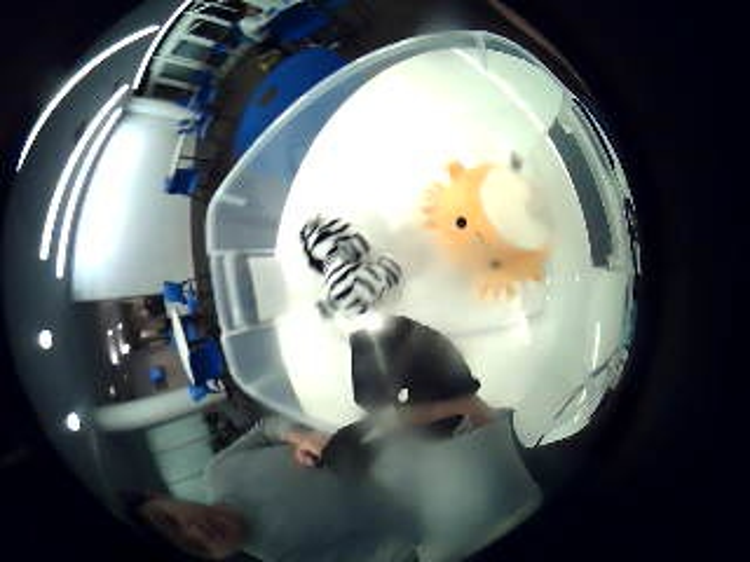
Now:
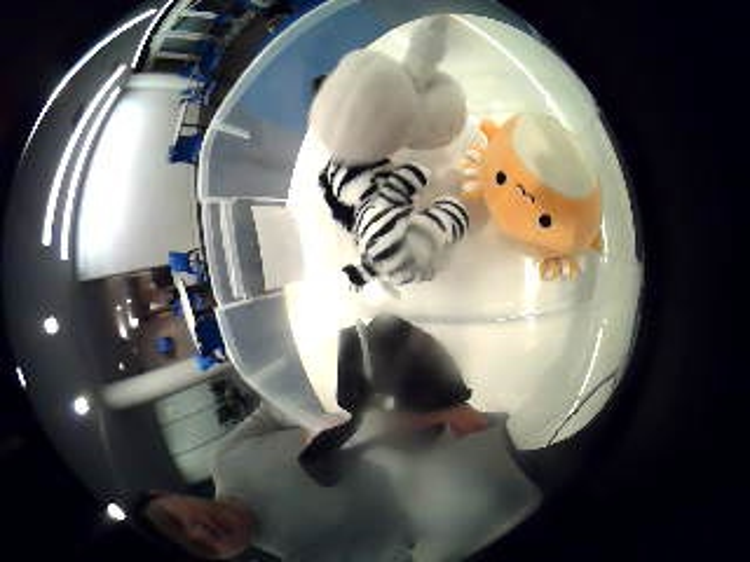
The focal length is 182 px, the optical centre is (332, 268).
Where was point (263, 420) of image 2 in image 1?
[259, 442]
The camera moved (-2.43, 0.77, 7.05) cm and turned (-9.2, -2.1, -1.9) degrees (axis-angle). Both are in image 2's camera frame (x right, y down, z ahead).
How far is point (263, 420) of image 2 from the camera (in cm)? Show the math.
Match in image 1: (259, 442)
Lens distortion: too large to triangulate
Depth ≈ 47.5 cm
